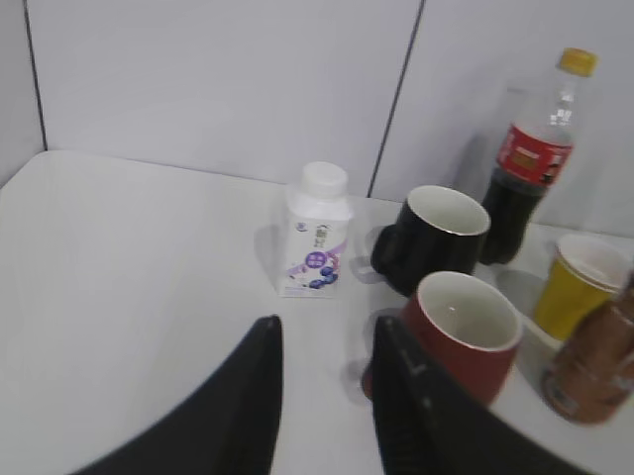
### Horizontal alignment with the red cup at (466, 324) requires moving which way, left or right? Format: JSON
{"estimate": "right"}

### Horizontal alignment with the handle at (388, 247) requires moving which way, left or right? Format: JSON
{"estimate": "right"}

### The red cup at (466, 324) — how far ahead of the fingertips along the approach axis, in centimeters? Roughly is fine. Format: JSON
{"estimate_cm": 24}

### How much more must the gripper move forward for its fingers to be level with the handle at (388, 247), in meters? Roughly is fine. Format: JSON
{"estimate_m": 0.34}

